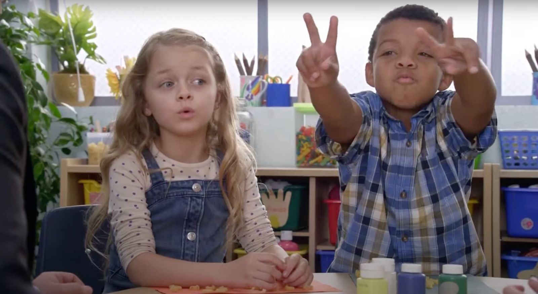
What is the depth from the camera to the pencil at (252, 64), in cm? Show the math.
Edges: (253, 56), (250, 75)
Physical size across the view: about 8.5 cm
Size in pixels = sqrt((253 - 250)^2 + (75 - 56)^2) = 19 px
Focal length: about 660 px
Distance from the camera = focal length * physical size / size in pixels = 660 * 8.5 / 19 = 295.3 cm
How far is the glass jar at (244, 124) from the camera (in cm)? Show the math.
Edges: (242, 97), (247, 144)
Physical size across the view: about 19.9 cm
Size in pixels = sqrt((247 - 242)^2 + (144 - 97)^2) = 47 px
Distance from the camera = focal length * physical size / size in pixels = 660 * 19.9 / 47 = 279.4 cm
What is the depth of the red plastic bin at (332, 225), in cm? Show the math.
Edges: (334, 199), (331, 244)
Physical size across the view: about 17.6 cm
Size in pixels = sqrt((334 - 331)^2 + (244 - 199)^2) = 45 px
Distance from the camera = focal length * physical size / size in pixels = 660 * 17.6 / 45 = 258.1 cm
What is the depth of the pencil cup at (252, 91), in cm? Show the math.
Edges: (254, 75), (254, 106)
Physical size across the view: about 13.6 cm
Size in pixels = 106 - 75 = 31 px
Distance from the camera = focal length * physical size / size in pixels = 660 * 13.6 / 31 = 289.5 cm
